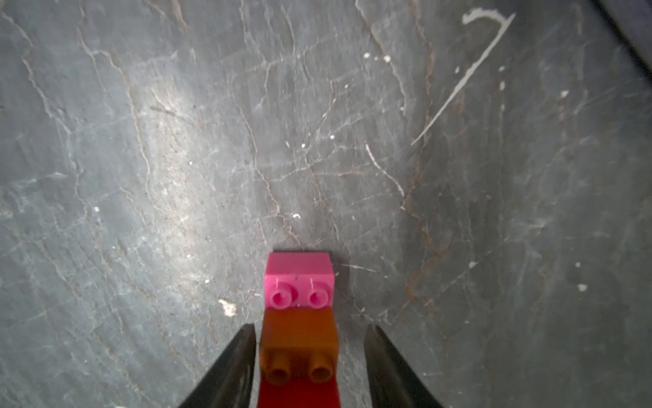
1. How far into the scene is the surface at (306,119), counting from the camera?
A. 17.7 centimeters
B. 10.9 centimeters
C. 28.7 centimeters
B.
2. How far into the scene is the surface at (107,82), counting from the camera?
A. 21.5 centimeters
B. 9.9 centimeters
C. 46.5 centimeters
B.
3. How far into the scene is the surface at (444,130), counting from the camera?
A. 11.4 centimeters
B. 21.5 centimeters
A.
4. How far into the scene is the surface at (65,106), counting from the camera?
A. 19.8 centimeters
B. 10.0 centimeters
B.
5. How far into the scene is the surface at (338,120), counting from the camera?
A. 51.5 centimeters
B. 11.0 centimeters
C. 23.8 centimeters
B.
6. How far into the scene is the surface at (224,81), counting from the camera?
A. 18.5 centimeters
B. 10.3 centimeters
B.
